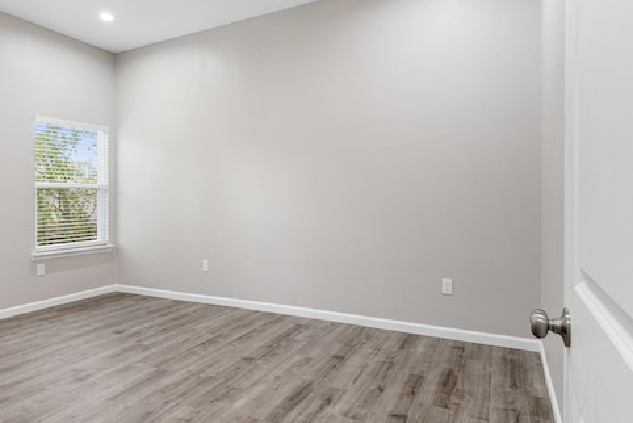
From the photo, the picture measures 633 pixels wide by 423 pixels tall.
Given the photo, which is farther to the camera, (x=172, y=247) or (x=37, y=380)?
(x=172, y=247)

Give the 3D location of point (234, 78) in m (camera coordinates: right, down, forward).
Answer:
(-0.88, -1.42, 4.13)

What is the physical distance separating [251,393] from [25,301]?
3045 millimetres

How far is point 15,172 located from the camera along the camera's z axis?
3815 mm

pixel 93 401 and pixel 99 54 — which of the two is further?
pixel 99 54

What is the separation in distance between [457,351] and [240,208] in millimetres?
2391

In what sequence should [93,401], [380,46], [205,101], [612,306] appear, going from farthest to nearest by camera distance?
[205,101], [380,46], [93,401], [612,306]

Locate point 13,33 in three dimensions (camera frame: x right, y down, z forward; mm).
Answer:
(-3055, -1796, 3764)

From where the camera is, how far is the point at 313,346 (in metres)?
3.11

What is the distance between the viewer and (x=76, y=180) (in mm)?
4480

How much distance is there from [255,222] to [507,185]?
231 centimetres

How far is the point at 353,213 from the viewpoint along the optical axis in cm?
360

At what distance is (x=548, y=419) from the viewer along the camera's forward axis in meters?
2.14

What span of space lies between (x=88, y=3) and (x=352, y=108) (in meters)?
2.69

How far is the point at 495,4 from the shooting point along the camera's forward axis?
3083mm

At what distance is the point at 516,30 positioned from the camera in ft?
9.94

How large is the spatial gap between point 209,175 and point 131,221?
1.33 meters

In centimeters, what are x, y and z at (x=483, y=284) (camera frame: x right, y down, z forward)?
(129, 56, 319)

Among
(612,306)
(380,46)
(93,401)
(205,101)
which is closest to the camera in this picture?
(612,306)

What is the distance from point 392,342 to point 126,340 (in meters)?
2.13

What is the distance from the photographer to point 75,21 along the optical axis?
3.93 m

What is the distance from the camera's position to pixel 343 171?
3638mm

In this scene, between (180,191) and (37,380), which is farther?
(180,191)
